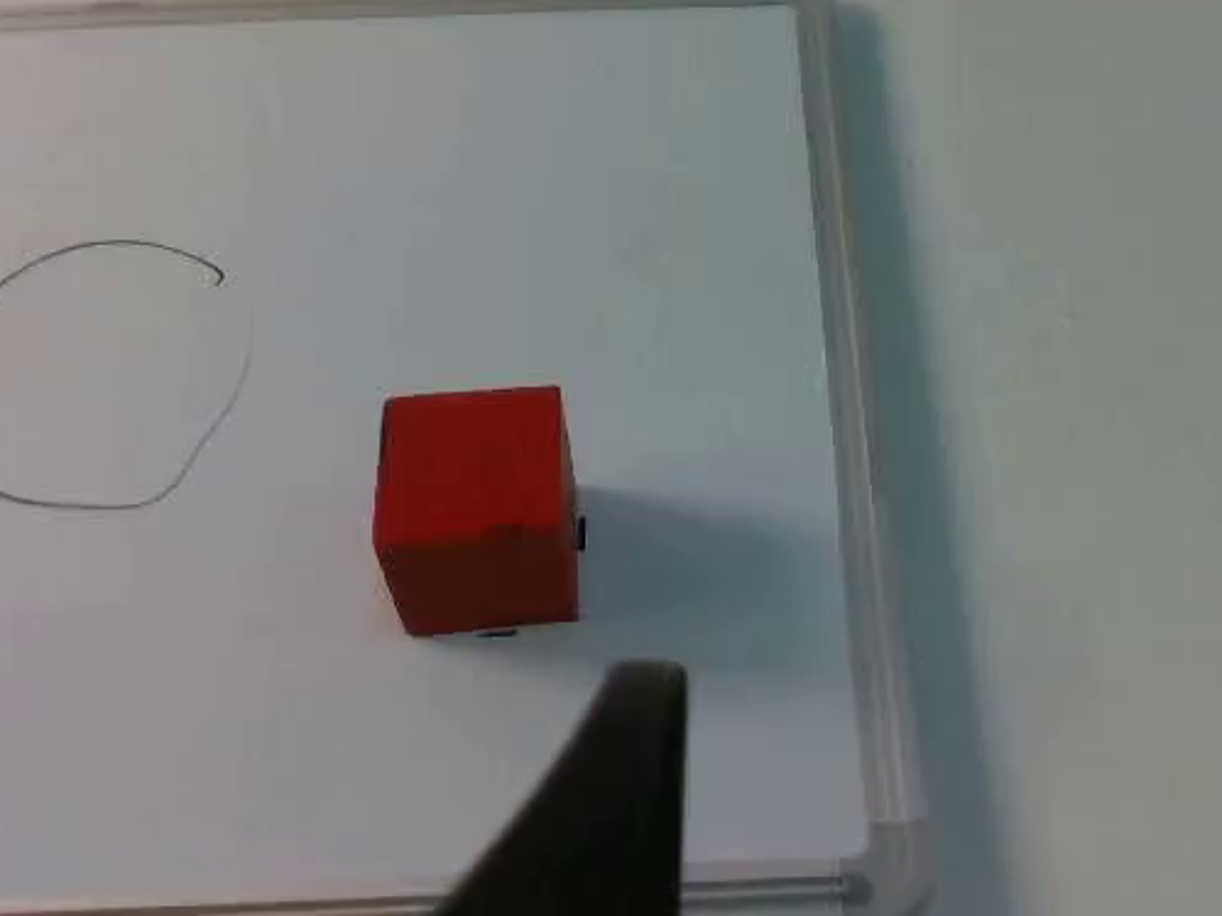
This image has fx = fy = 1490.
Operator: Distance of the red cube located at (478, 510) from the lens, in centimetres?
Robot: Approximately 38.5 centimetres.
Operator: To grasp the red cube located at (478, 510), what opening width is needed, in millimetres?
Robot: About 52 millimetres, judging by the image.
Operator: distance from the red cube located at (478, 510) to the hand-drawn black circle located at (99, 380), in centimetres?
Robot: My estimate is 17.9 centimetres.
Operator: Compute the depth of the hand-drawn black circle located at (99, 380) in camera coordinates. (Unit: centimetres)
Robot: Around 48.9 centimetres.
